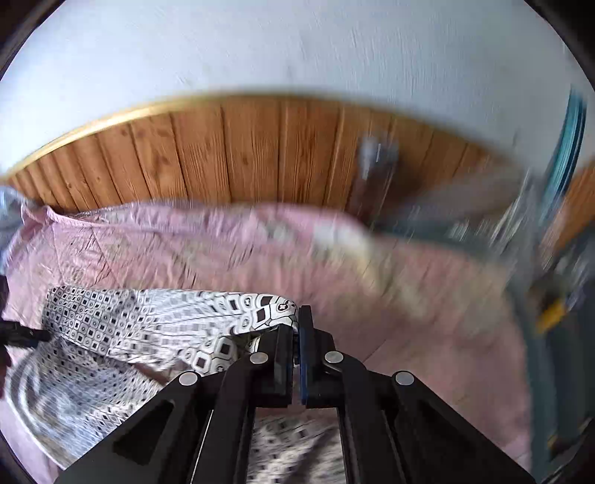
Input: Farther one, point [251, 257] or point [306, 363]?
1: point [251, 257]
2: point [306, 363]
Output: 1: point [251, 257]
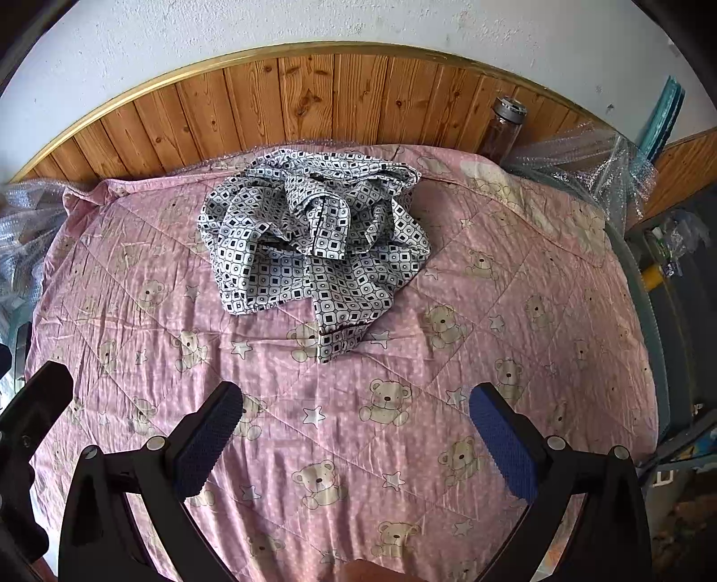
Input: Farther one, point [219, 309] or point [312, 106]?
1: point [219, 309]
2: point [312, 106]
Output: 2: point [312, 106]
